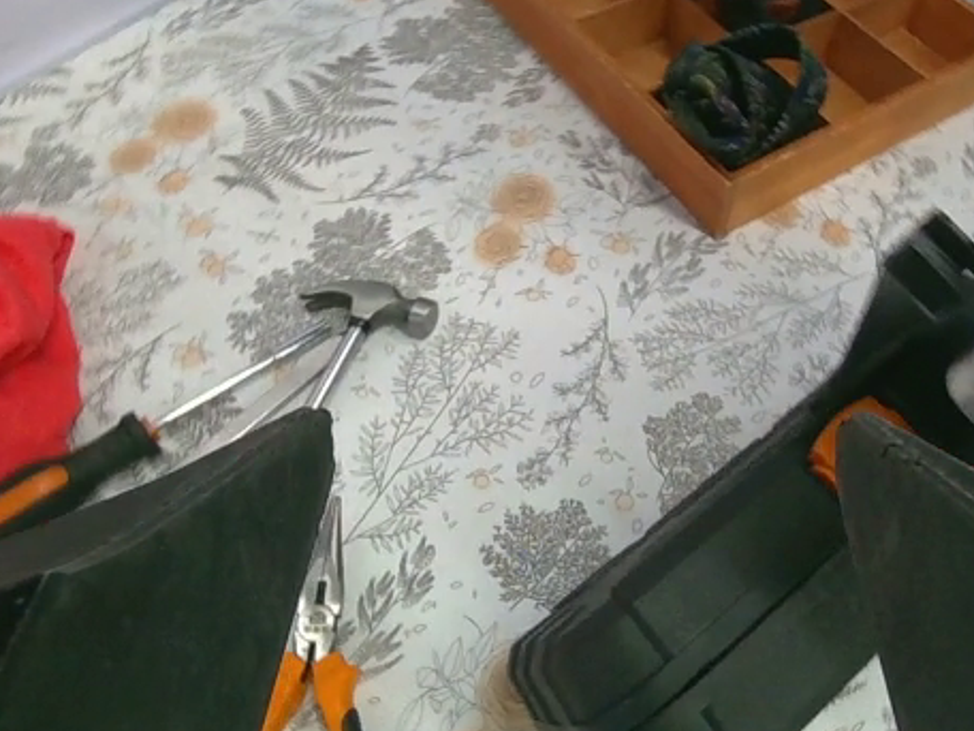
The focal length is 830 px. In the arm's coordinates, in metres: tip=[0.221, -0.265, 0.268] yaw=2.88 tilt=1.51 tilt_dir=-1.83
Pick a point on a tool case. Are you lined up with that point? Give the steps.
Tool case: at (669, 678)
Going straight down, the gripper lands at: (568, 634)
Offset right in the picture: about 0.030 m
Offset up in the picture: about -0.015 m
Picture right, in the arm's axes = (cos(yaw), sin(yaw)) = (cos(2.88), sin(2.88)) = (-0.966, 0.259)
Picture up, in the arm's axes = (-sin(yaw), cos(yaw)) = (-0.259, -0.966)
Move = offset right * picture right + offset up * picture up = 0.030 * (-0.966, 0.259) + (-0.015) * (-0.259, -0.966) = (-0.025, 0.022) m
Target = tip + move = (0.221, -0.265) + (-0.025, 0.022) = (0.196, -0.243) m
Distance to move = sqrt((-0.025)^2 + 0.022^2) = 0.033 m
Lined up (within 0.02 m)? 0.033 >= 0.02, so no
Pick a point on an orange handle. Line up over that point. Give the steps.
Orange handle: at (332, 674)
Going straight down, the gripper lands at: (568, 634)
Offset right in the picture: about -0.097 m
Offset up in the picture: about 0.011 m, after correcting for the viewing angle (in raw pixels, the point is below the landing spot)
Picture right, in the arm's axes = (cos(yaw), sin(yaw)) = (cos(2.88), sin(2.88)) = (-0.966, 0.259)
Picture up, in the arm's axes = (-sin(yaw), cos(yaw)) = (-0.259, -0.966)
Move = offset right * picture right + offset up * picture up = -0.097 * (-0.966, 0.259) + 0.011 * (-0.259, -0.966) = (0.091, -0.036) m
Target = tip + move = (0.221, -0.265) + (0.091, -0.036) = (0.312, -0.301) m
Distance to move = sqrt(0.091^2 + (-0.036)^2) = 0.098 m
Lined up before moving (within 0.02 m)? 0.098 >= 0.02, so no
